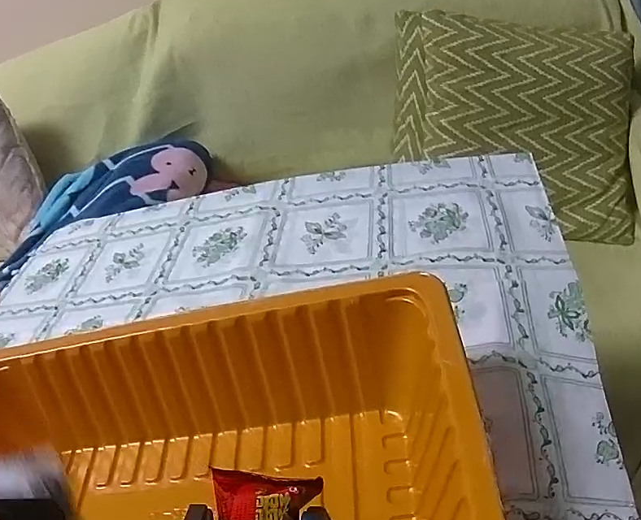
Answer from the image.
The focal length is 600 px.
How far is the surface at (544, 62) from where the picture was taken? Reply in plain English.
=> Around 0.92 m.
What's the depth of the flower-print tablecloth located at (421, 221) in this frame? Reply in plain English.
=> Roughly 0.46 m.
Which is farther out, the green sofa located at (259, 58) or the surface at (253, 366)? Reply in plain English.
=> the green sofa located at (259, 58)
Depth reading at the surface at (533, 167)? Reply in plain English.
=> 0.50 m or so.
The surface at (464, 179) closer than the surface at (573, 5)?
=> Yes
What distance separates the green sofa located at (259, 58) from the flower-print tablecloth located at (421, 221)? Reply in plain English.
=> About 0.80 m apart.
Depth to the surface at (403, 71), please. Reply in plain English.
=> The depth is 1.07 m.
